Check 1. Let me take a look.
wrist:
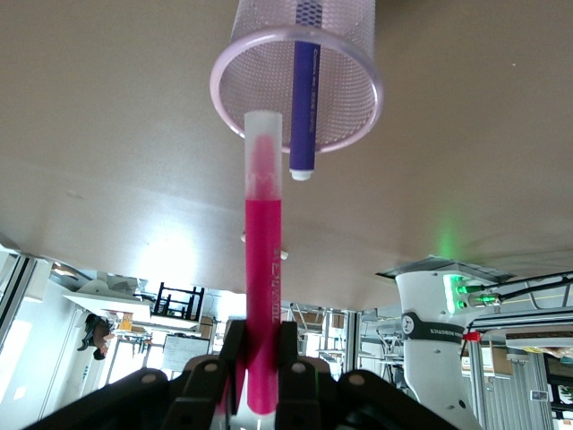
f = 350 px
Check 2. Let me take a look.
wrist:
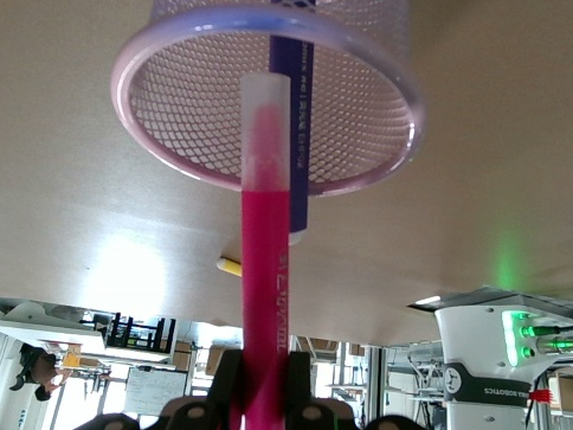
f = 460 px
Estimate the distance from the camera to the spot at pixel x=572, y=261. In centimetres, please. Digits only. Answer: 47.7
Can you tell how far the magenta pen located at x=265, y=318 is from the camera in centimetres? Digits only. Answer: 13.4
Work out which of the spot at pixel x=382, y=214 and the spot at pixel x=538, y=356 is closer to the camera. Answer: spot at pixel x=382, y=214
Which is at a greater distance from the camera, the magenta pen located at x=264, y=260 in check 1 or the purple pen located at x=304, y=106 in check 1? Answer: purple pen
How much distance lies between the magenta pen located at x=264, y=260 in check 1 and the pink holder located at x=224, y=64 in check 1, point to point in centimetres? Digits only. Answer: 9.1
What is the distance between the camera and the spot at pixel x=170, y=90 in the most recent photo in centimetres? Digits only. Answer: 15.1
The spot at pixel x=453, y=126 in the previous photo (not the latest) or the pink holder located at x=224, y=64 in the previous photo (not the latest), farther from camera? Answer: spot at pixel x=453, y=126 in the previous photo (not the latest)
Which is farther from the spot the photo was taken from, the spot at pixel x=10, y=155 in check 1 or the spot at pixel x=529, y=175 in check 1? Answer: spot at pixel x=10, y=155 in check 1
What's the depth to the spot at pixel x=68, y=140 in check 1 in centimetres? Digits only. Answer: 41.7
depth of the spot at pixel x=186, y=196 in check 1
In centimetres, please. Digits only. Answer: 52.6
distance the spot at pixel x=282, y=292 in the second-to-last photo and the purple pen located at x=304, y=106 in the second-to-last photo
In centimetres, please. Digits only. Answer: 100.3
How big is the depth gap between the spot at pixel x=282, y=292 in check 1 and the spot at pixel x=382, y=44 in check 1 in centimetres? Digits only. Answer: 89.3
